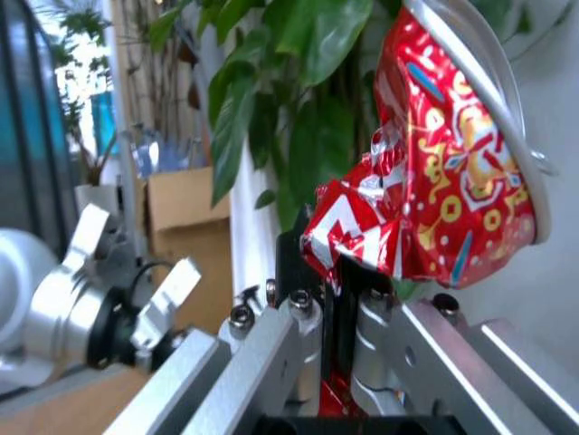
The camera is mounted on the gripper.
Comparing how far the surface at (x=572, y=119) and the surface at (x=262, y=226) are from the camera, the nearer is the surface at (x=572, y=119).
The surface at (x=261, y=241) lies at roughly one hundred nine centimetres from the camera.
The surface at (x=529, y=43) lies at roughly seventy-three centimetres from the camera.
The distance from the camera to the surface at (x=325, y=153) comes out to fifty-eight centimetres.
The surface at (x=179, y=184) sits one hundred fifteen centimetres from the camera.
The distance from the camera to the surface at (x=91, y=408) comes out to ninety-seven centimetres.
